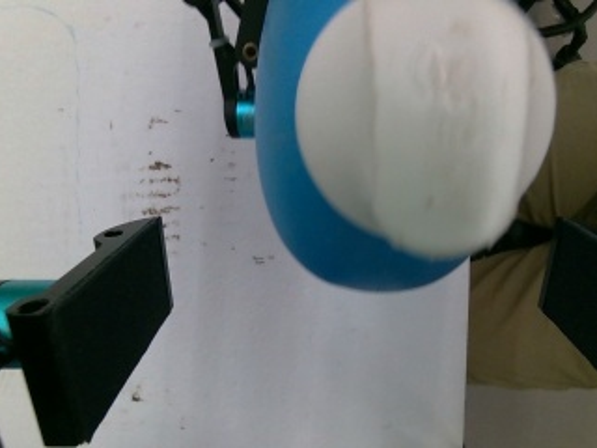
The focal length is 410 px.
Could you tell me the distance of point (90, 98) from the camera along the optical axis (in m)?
0.312

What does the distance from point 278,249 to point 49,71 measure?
0.716ft

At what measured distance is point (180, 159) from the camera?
1.020 ft

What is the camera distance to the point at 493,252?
0.507m

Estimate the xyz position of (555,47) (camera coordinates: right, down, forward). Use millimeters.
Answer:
(587, -404, 890)

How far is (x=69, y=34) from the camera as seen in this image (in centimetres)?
31.2

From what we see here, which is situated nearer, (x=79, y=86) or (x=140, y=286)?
(x=140, y=286)

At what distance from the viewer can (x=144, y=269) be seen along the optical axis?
0.091 metres

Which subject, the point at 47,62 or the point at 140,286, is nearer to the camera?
the point at 140,286

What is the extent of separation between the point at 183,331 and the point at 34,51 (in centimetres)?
23.9

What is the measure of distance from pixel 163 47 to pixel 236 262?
171 millimetres

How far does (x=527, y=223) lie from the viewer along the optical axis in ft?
1.594

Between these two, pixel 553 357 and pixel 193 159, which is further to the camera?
pixel 553 357

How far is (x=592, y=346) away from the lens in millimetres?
82

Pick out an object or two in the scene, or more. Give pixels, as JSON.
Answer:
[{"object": "white cap", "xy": [428, 120]}]

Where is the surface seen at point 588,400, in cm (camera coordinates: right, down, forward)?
(65.6, 39.9, 87.5)

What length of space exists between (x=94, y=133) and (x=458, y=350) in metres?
0.324

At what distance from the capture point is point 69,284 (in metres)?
0.071
